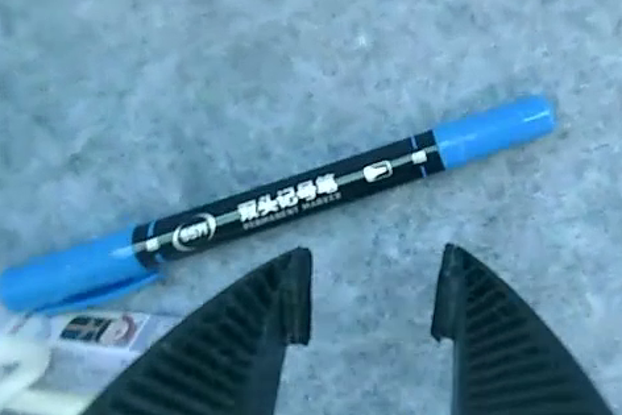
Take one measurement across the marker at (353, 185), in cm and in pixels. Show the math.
Real size: about 14.2 cm
Edges: (2, 301), (554, 120)
Apparent size = sqrt((554 - 2)^2 + (301 - 120)^2) = 581 px
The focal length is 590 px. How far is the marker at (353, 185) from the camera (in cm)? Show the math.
Distance from the camera = focal length * real size / apparent size = 590 * 14.2 / 581 = 14.4 cm
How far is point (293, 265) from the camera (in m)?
0.12
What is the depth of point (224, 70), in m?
0.13
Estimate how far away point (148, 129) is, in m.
0.14
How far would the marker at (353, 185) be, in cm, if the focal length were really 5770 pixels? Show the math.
Distance from the camera = focal length * real size / apparent size = 5770 * 14.2 / 581 = 141.0 cm
